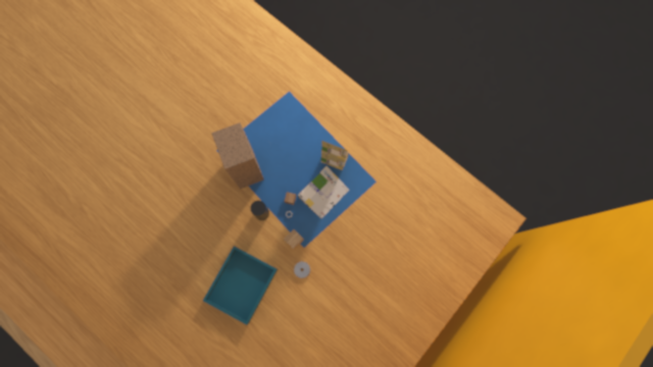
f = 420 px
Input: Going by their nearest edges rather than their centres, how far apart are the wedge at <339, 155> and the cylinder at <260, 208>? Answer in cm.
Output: 18 cm
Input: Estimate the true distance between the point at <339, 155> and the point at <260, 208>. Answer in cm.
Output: 22 cm
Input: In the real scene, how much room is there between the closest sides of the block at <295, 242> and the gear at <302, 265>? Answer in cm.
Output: 3 cm
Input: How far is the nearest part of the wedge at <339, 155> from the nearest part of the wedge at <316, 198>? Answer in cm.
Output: 1 cm
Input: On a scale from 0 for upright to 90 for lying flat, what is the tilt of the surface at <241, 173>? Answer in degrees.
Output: 0°
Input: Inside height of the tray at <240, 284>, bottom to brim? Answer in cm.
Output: 2 cm
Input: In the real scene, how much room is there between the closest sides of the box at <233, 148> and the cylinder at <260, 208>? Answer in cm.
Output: 6 cm
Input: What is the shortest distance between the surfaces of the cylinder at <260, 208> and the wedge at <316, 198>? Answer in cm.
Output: 8 cm
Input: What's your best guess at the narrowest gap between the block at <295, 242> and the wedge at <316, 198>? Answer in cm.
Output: 7 cm
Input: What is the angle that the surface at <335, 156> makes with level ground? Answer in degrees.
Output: 90°
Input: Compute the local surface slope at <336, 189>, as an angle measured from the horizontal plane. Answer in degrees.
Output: 17°
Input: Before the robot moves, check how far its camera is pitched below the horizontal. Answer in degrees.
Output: 76°
